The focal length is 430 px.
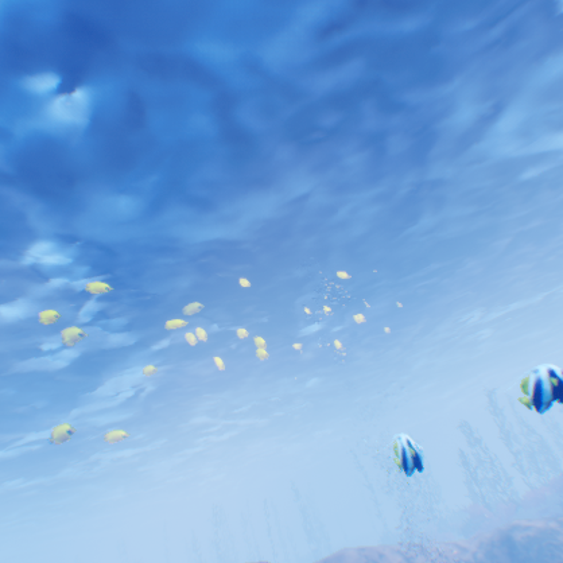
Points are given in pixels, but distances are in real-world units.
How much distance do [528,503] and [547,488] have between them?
1.32 metres

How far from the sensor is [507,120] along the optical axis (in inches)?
522

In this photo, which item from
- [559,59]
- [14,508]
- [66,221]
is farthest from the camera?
[14,508]

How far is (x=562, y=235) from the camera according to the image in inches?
878

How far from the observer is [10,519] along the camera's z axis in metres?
43.0

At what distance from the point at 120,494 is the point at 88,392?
37.3 meters

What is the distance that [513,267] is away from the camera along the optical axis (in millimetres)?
24157

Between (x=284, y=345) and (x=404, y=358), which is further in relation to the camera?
(x=404, y=358)

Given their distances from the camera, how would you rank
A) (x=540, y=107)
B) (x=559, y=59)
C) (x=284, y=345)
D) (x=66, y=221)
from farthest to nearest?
(x=284, y=345) → (x=540, y=107) → (x=559, y=59) → (x=66, y=221)

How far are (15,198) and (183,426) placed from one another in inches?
1007

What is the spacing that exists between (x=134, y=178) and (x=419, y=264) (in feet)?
45.4

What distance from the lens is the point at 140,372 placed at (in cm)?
2082

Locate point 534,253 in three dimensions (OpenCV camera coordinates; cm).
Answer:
(1324, -139, 2334)

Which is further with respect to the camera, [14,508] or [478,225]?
[14,508]

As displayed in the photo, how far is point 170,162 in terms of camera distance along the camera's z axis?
10.5m

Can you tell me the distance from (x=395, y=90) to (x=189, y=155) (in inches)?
209

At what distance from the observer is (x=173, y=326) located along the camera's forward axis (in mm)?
11981

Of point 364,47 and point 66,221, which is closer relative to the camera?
point 364,47

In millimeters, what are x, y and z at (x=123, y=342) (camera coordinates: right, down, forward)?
(-6636, 2590, 17635)

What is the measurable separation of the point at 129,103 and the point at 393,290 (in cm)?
1603

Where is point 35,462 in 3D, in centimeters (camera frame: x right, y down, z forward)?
(-1697, 1252, 2849)

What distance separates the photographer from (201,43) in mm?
8396

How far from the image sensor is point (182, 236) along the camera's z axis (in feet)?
42.8
